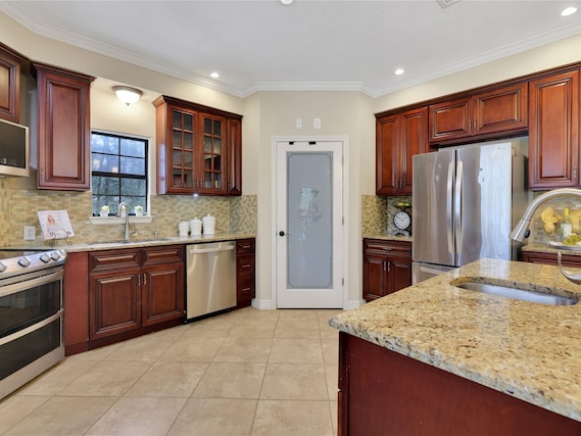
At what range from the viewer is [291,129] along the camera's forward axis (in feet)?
12.6

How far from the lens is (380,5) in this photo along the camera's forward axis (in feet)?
7.76

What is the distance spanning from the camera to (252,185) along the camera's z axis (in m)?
3.98

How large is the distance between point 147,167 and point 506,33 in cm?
397

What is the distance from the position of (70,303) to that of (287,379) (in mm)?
1900

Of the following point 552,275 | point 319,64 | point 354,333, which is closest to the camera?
point 354,333

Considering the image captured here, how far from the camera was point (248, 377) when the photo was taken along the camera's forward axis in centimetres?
226

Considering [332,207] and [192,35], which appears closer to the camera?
[192,35]

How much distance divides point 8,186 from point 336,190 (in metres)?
3.22

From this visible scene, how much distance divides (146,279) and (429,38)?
3551 millimetres

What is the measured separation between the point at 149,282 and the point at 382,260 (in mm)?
2595

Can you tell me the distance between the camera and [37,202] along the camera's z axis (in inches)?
114

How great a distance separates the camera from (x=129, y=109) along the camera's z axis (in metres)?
3.51

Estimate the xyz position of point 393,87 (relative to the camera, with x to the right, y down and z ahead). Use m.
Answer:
(1.31, -1.65, 3.80)

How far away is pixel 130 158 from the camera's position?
11.8 feet

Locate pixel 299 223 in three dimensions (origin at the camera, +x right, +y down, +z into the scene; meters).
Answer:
(0.12, 0.06, 3.88)

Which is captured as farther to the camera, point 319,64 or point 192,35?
point 319,64

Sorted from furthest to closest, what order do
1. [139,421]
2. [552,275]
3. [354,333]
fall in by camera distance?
[139,421]
[552,275]
[354,333]

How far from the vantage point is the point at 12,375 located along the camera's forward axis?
2080 mm

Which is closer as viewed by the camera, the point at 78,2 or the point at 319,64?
the point at 78,2

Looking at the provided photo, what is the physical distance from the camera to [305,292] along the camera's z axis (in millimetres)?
3865

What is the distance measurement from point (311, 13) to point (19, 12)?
7.72 ft

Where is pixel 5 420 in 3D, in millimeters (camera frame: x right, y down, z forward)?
(-1676, 1192, 1849)
